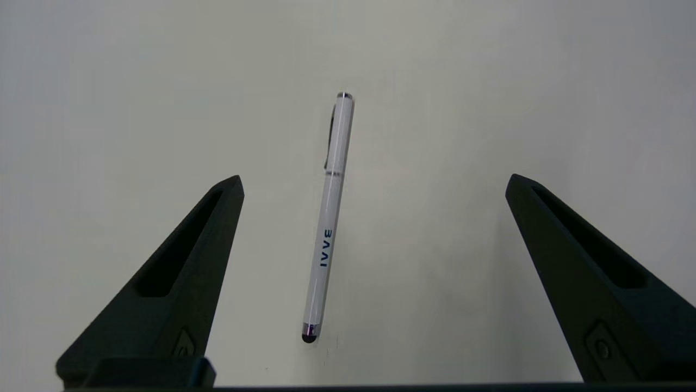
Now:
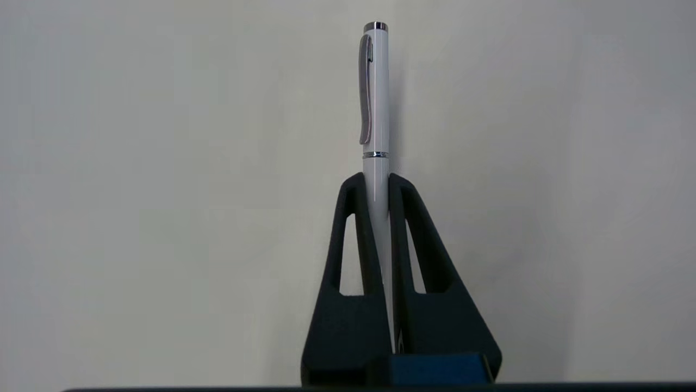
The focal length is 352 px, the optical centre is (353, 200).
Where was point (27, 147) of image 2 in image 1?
[85, 153]
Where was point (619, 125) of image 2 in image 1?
[556, 137]
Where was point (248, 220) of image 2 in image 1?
[256, 213]
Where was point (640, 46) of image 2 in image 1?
[573, 74]
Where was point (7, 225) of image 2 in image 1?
[66, 215]
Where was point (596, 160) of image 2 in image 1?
[538, 166]
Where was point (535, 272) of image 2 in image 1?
[487, 258]
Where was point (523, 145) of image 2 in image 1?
[478, 153]
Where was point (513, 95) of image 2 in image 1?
[470, 113]
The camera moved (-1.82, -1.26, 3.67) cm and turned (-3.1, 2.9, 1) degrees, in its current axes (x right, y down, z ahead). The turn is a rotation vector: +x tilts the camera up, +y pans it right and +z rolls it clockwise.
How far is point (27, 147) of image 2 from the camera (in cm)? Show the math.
Same point in image 1: (85, 153)
Lens distortion: small
Without the rotation = (85, 153) rotated by (3.1, -2.9, -1) degrees = (52, 136)
Parallax in x = 52 - 27 = 25 px
Pixels from centre = 52 - 353 = -301 px
Depth = (focal length * move right - pixels from centre * move ahead) / parallax = (352 * (-1.82) - (-301) * 3.67) / 25 = (-640.64 - (-1104.67)) / 25 = 464.03 / 25 = 18.6 cm
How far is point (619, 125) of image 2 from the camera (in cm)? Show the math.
Same point in image 1: (556, 137)
Lens distortion: small
Without the rotation = (556, 137) rotated by (3.1, -2.9, -1) degrees = (534, 116)
Parallax in x = 534 - 619 = -85 px
Pixels from centre = 534 - 353 = 181 px
Depth = (focal length * move right - pixels from centre * move ahead) / parallax = (352 * (-1.82) - 181 * 3.67) / (-85) = (-640.64 - 664.27) / (-85) = -1304.91 / (-85) = 15.4 cm
